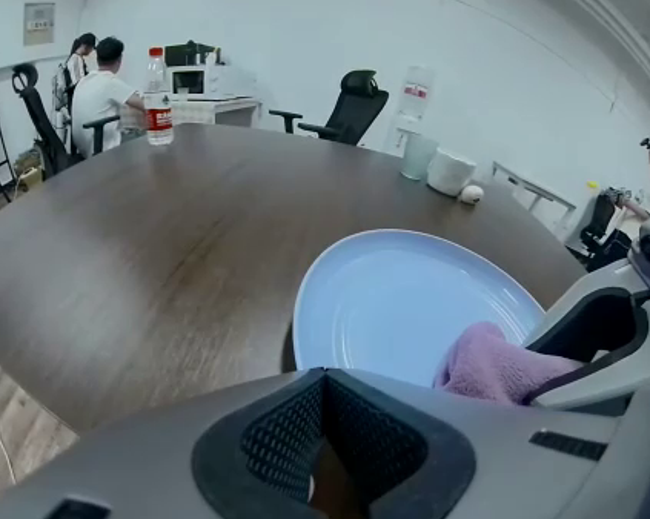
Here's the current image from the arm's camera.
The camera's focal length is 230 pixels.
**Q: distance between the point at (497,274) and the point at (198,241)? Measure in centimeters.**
Estimated: 33 cm.

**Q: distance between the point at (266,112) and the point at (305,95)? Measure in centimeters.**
Estimated: 47 cm.

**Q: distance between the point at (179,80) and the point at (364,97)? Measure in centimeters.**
Estimated: 141 cm.

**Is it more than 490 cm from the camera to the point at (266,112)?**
No.

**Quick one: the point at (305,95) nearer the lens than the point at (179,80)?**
No.

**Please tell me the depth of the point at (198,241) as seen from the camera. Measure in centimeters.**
Around 23 cm.

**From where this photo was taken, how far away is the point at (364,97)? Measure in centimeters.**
Around 135 cm.

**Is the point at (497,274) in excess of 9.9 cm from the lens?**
Yes.

